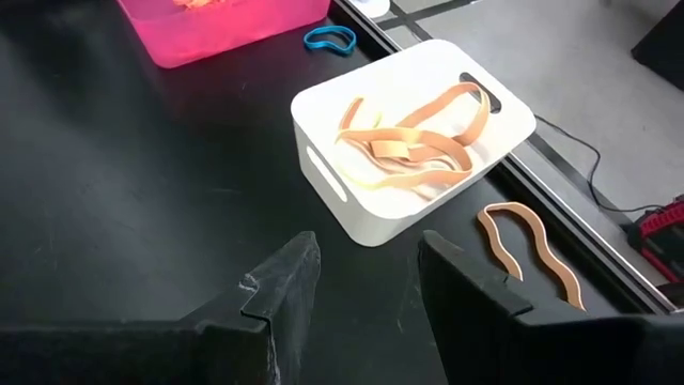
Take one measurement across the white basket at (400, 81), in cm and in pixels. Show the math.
Physical span ≈ 14.3 cm
Edges: (366, 65), (453, 196)
Span in the image = √((453 − 366)² + (196 − 65)²) = 157 px
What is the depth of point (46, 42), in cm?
40.3
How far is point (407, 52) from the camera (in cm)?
34.1
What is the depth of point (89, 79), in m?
0.38
